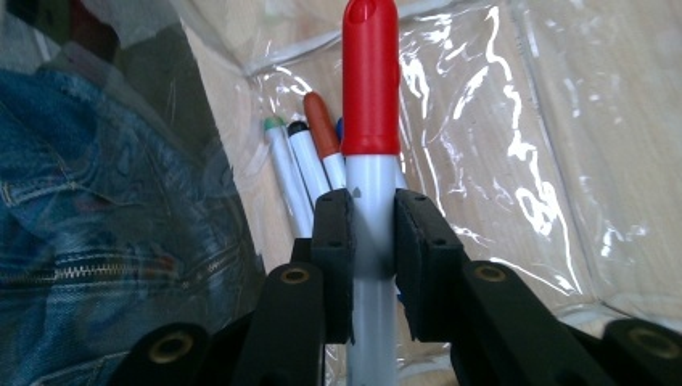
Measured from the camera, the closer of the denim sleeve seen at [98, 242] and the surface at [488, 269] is the surface at [488, 269].
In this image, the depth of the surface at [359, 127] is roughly 105 millimetres.
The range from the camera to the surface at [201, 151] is 309 millimetres.
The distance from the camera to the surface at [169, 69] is 314 millimetres.
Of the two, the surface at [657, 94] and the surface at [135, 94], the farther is the surface at [135, 94].
